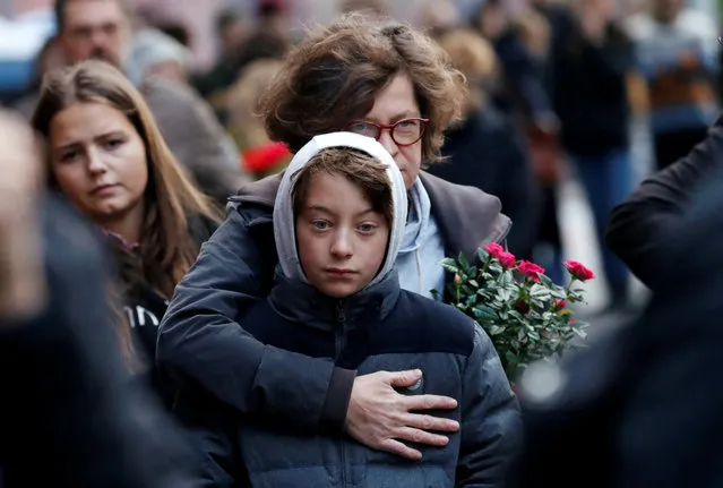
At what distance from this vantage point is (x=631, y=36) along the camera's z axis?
66.2ft

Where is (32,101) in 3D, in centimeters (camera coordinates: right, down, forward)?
(-121, -53, 1052)

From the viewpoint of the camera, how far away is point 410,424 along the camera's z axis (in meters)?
6.11

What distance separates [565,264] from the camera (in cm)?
711

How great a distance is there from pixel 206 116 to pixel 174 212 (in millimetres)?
2633

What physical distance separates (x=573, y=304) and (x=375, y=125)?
86 centimetres

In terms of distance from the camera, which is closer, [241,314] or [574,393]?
[574,393]

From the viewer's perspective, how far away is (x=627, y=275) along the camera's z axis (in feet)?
60.7

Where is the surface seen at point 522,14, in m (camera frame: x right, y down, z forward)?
(1.39, -1.98, 24.63)

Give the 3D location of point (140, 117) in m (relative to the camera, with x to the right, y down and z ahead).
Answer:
(-0.64, -0.37, 8.34)

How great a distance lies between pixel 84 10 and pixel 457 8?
24.9m

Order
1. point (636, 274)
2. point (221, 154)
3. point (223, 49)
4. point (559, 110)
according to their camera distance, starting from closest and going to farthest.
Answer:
point (636, 274), point (221, 154), point (559, 110), point (223, 49)

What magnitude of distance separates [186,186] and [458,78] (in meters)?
1.09

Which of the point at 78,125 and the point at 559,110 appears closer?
the point at 78,125

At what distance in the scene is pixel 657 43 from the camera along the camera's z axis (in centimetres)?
2000

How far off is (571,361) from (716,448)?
1.94 feet

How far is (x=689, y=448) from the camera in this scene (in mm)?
3322

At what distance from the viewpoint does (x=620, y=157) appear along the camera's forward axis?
64.3 feet

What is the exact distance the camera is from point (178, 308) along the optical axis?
21.1 feet

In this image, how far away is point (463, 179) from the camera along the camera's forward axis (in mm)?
13147

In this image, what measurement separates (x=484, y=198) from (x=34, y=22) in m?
17.3

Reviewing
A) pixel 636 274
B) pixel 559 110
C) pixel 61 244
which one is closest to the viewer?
pixel 61 244

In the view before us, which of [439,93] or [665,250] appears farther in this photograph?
[439,93]
